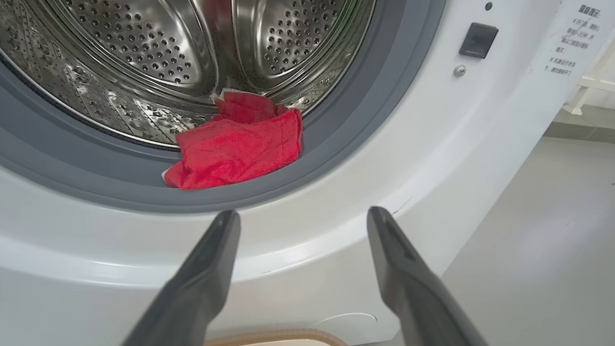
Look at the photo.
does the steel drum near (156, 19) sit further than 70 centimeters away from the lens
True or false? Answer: false
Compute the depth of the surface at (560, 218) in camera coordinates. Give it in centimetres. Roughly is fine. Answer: 90 centimeters
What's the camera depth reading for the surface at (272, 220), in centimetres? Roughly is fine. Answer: 29 centimeters
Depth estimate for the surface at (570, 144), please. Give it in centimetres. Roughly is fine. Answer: 132 centimeters
